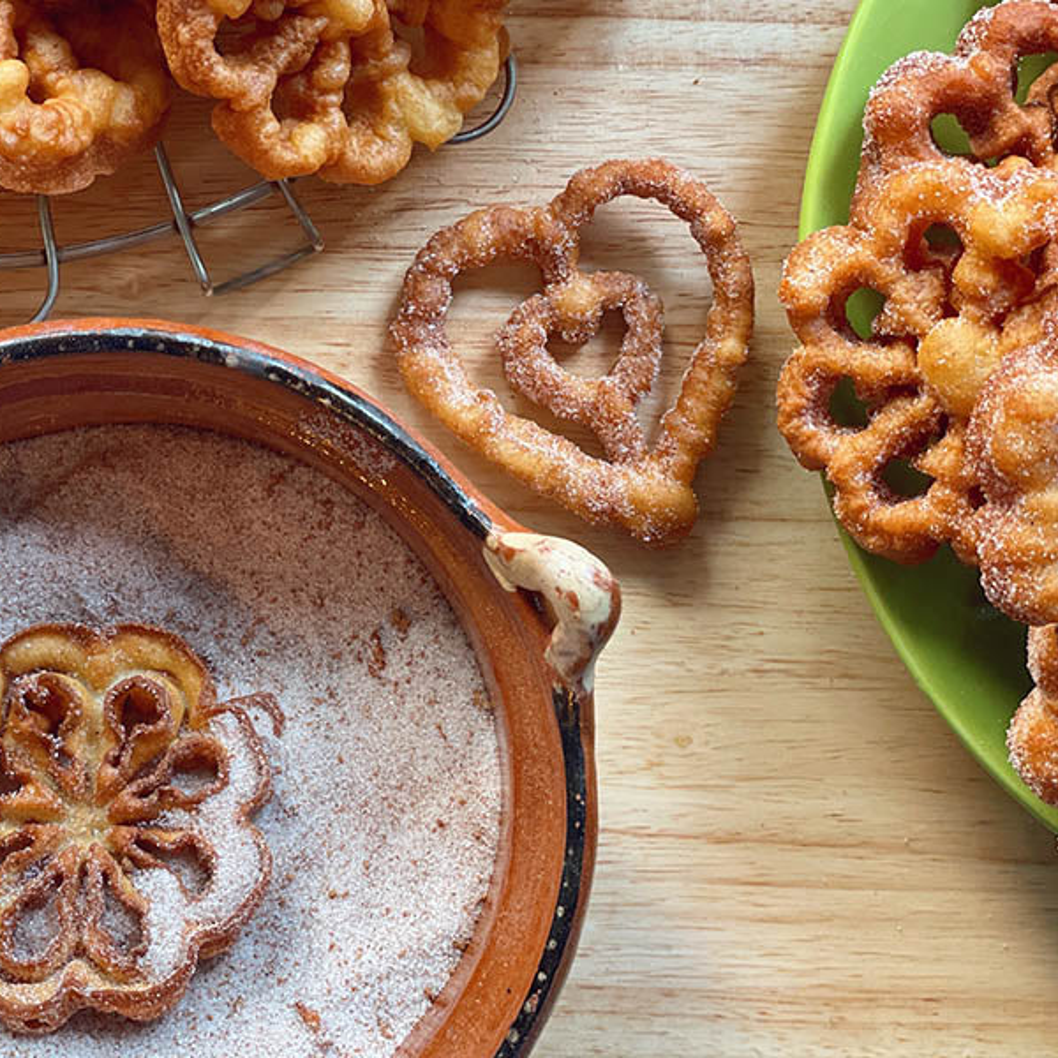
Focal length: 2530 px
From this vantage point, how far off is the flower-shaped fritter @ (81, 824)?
52.4 cm.

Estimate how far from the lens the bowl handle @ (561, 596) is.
Around 46.3 cm.

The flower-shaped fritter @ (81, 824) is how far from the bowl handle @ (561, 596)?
Around 12.3 cm.

